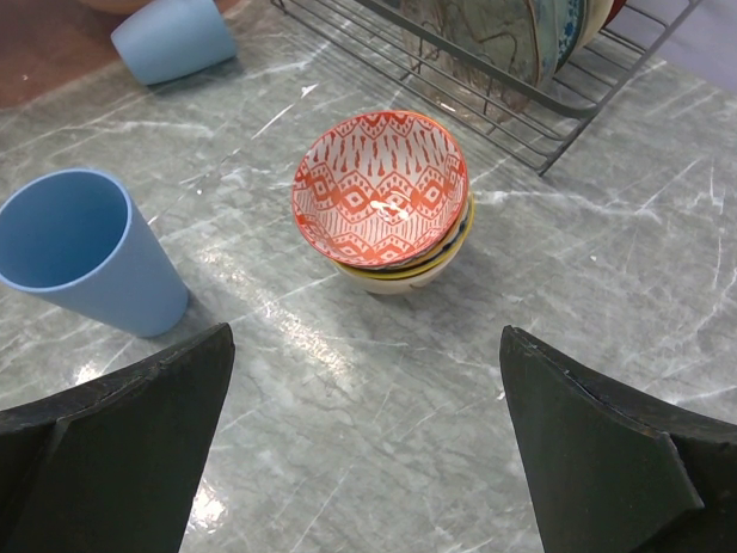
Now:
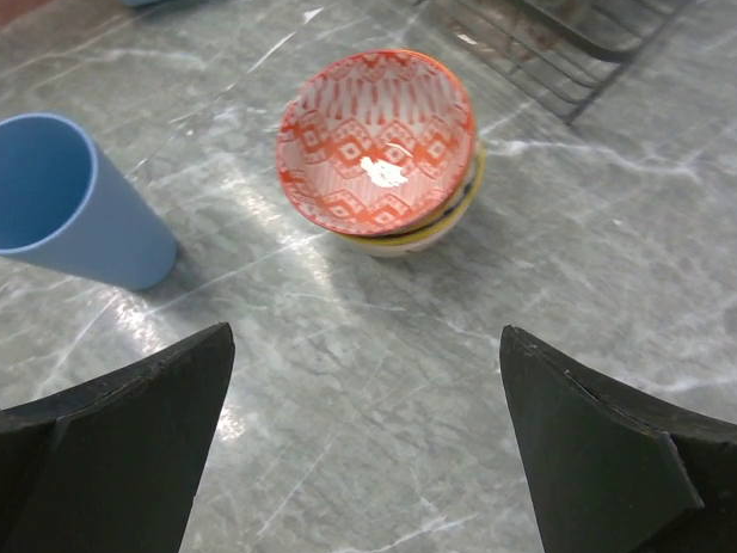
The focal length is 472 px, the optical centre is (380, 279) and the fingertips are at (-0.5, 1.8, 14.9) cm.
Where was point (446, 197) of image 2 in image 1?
[445, 233]
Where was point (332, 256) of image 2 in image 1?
[336, 298]
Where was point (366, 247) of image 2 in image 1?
[372, 283]
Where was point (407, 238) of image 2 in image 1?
[411, 272]
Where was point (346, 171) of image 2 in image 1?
[352, 216]
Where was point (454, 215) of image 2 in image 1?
[451, 250]
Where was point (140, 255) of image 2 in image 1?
[157, 299]
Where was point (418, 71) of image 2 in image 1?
[414, 127]
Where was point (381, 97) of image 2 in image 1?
[381, 151]
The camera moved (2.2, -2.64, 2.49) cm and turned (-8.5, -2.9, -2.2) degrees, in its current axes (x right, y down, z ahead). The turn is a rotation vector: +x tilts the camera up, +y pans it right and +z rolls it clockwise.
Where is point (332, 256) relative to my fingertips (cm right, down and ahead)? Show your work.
Match in image 1: (336, 298)
Lens distortion: small
Corrected for the turn = (336, 298) rotated by (8.5, 2.9, 2.2) degrees = (361, 227)
Shift in x = 361 - 332 = 29 px
Pixels from centre = 361 - 380 = -19 px
Depth = (focal length * move right - pixels from centre * move ahead) / shift = (472 * 2.2 - (-19) * 2.49) / 29 = (1038.4 - (-47.31)) / 29 = 1085.71 / 29 = 37.4 cm
Right of the camera = (x - centre x) * depth / focal length = (332 - 380) * 37.4 / 472 = -3.8 cm
Down from the camera = (y - centre y) * depth / focal length = (256 - 279) * 37.4 / 472 = -1.8 cm
Offset = (right, down, depth) - fingertips = (-3.8, -1.8, 37.4) - (-0.5, 1.8, 14.9) = (-3.3, -3.6, 22.5) cm
Between the fingers? no
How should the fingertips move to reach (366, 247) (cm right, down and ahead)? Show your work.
Match in image 1: (372, 283)
Lens distortion: small
Corrected for the turn = (372, 283) rotated by (8.5, 2.9, 2.2) degrees = (397, 213)
Shift in y = 213 - 247 = -34 px
Pixels from centre = 213 - 279 = -66 px
Depth = (focal length * move down - pixels from centre * move ahead) / shift = (472 * (-2.64) - (-66) * 2.49) / (-34) = (-1246.08 - (-164.34)) / (-34) = -1081.74 / (-34) = 31.8 cm
Right of the camera = (x - centre x) * depth / focal length = (366 - 380) * 31.8 / 472 = -0.9 cm
Down from the camera = (y - centre y) * depth / focal length = (247 - 279) * 31.8 / 472 = -2.2 cm
Offset = (right, down, depth) - fingertips = (-0.9, -2.2, 31.8) - (-0.5, 1.8, 14.9) = (-0.4, -4.0, 16.9) cm
Between the fingers? no
